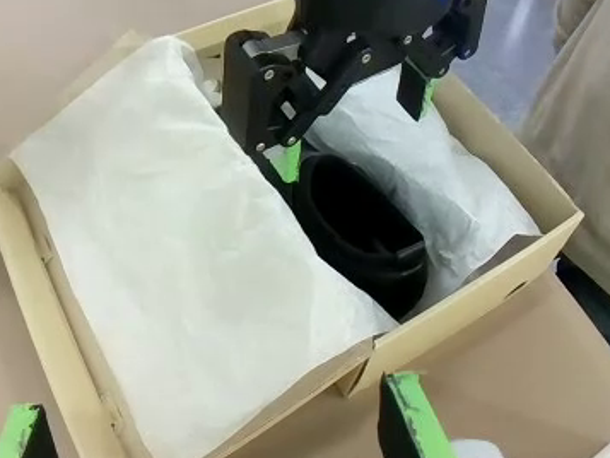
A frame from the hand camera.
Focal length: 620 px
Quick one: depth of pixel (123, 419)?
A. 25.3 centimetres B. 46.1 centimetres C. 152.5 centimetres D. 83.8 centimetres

B

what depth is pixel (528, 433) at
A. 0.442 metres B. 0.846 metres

A

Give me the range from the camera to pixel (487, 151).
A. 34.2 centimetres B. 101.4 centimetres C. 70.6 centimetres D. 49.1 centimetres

D

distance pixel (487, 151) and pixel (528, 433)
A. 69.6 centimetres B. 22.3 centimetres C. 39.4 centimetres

B

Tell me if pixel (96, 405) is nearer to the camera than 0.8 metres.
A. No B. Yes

B

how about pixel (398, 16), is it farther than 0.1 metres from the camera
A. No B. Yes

B

